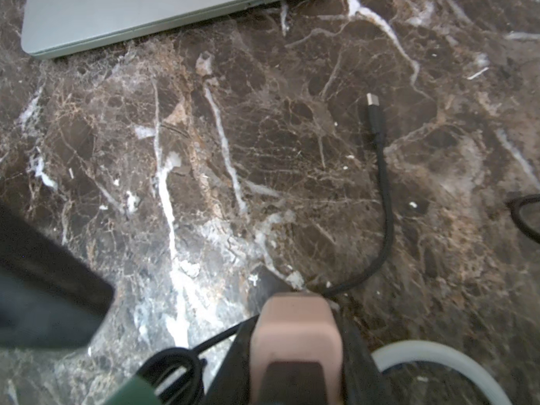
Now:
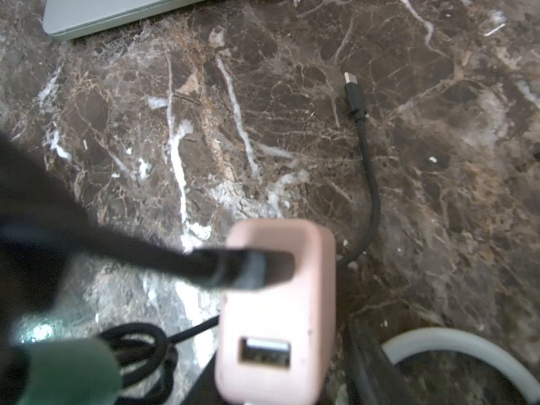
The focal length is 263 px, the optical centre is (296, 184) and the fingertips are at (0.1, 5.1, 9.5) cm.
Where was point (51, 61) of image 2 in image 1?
[32, 80]
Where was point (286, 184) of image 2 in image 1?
[273, 224]
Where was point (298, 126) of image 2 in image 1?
[285, 164]
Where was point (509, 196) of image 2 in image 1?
[481, 244]
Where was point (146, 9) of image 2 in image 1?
[132, 31]
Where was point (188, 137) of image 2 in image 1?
[175, 170]
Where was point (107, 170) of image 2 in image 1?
[95, 201]
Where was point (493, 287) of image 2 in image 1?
[461, 331]
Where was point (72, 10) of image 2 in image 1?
[52, 28]
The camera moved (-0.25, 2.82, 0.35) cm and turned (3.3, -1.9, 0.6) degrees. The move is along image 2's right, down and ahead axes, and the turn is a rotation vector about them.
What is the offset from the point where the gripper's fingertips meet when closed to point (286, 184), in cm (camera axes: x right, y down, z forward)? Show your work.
In image 1: (273, 224)
Lens distortion: small
With the camera's turn undone = (273, 224) rotated by (-3.3, 1.9, -0.6) degrees = (282, 240)
Parallax in y = 240 - 184 = 56 px
Pixels from centre = 240 - 184 = 56 px
Depth = (focal length × move down - pixels from centre × move ahead) / parallax = (263 × 2.82 - 56 × 0.35) / 56 = (741.66 - 19.6) / 56 = 722.06 / 56 = 12.9 cm
Right of the camera = (x - centre x) × depth / focal length = (286 - 296) × 12.9 / 263 = -0.5 cm
Down from the camera = (y - centre y) × depth / focal length = (184 - 184) × 12.9 / 263 = 0.0 cm
From the fingertips = (right, down, depth) - fingertips = (-0.5, 0.0, 12.9) - (0.1, 5.1, 9.5) = (-0.6, -5.1, 3.4) cm
If I closed now, would that point be between the fingertips? no
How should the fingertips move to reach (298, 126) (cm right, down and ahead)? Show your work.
In image 1: (285, 164)
Lens distortion: small
With the camera's turn undone = (285, 164) rotated by (-3.3, 1.9, -0.6) degrees = (294, 179)
Parallax in y = 179 - 126 = 53 px
Pixels from centre = 179 - 184 = -5 px
Depth = (focal length × move down - pixels from centre × move ahead) / parallax = (263 × 2.82 - (-5) × 0.35) / 53 = (741.66 - (-1.75)) / 53 = 743.41 / 53 = 14.0 cm
Right of the camera ≈ 0.1 cm
Down from the camera ≈ -2.9 cm
From the fingertips = (right, down, depth) - fingertips = (0.1, -2.9, 14.0) - (0.1, 5.1, 9.5) = (0.0, -8.0, 4.5) cm
If I closed now, would that point be between the fingertips? no
